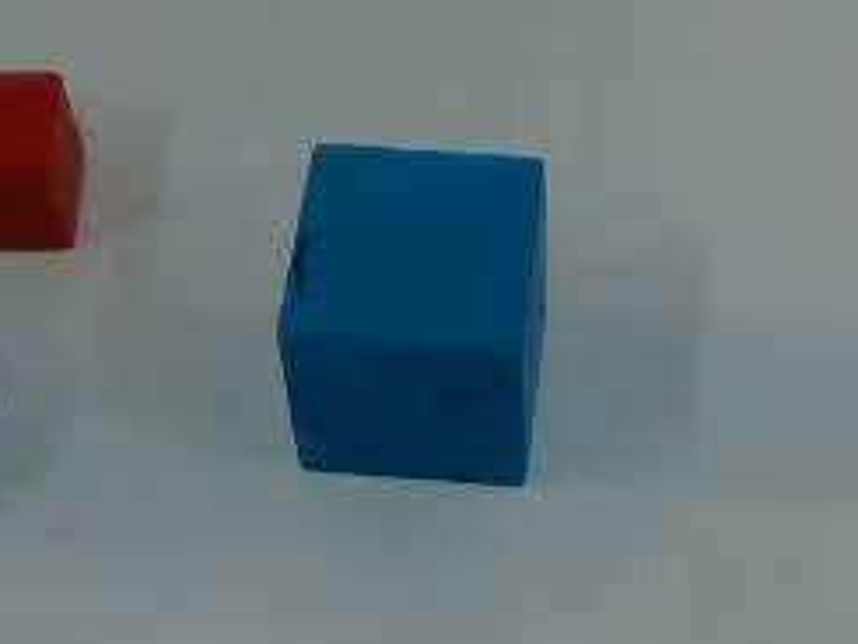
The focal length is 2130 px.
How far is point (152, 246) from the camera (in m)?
0.50
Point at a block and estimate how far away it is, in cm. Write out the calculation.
Position in the image: (418, 253)
Endpoints: (400, 473), (423, 152)
Size in pixels = √((423 − 400)² + (473 − 152)²) = 322 px
True size ≈ 6.7 cm
Depth = focal length × true size ÷ size in pixels = 2130 × 6.7 ÷ 322 = 44.3 cm
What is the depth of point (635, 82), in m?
0.53
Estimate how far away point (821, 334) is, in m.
0.48
